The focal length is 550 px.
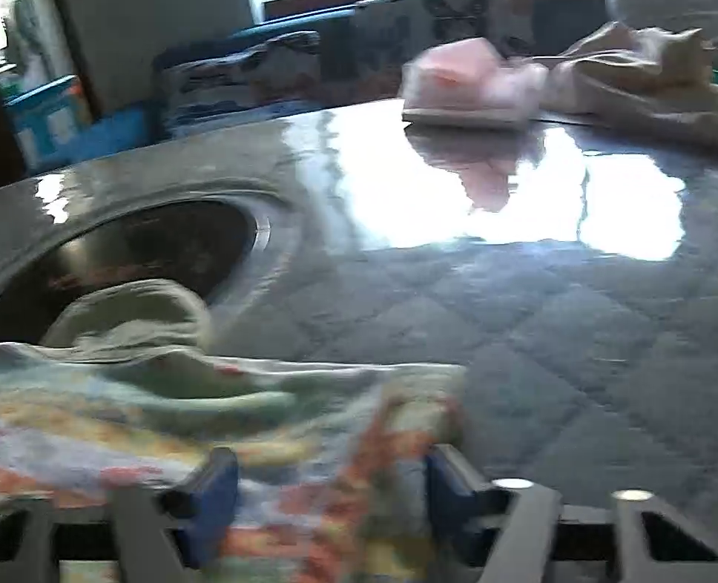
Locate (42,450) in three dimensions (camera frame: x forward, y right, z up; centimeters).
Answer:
(17.9, -12.0, -5.9)

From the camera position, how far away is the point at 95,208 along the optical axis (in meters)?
0.50

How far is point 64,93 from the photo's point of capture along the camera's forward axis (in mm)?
3197

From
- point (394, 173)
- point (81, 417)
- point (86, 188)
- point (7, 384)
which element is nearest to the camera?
point (81, 417)

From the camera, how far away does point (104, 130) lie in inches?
64.86

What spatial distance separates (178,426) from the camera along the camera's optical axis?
190 millimetres

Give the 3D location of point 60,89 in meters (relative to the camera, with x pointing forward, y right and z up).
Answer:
(3.147, -1.981, 1.398)

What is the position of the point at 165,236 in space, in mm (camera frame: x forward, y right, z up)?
(392, -143, 42)

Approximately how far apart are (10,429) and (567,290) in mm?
253

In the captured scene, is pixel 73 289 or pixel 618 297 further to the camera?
pixel 73 289

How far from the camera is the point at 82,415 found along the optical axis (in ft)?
0.65

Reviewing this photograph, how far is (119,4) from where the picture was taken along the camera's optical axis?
1887mm

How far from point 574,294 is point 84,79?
2.43 meters

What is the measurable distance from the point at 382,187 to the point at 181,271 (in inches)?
5.86

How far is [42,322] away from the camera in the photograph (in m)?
0.32

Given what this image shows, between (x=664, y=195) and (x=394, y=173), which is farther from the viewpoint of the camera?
(x=394, y=173)

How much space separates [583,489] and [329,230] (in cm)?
22.6

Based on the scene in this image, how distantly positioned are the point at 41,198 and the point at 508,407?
2.026 ft

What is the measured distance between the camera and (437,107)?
0.46 meters

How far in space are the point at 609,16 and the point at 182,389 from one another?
1.98m

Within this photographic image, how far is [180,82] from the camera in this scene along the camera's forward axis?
1.84 metres

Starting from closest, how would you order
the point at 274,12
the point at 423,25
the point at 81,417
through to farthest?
the point at 81,417 < the point at 423,25 < the point at 274,12

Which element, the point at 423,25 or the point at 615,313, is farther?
the point at 423,25
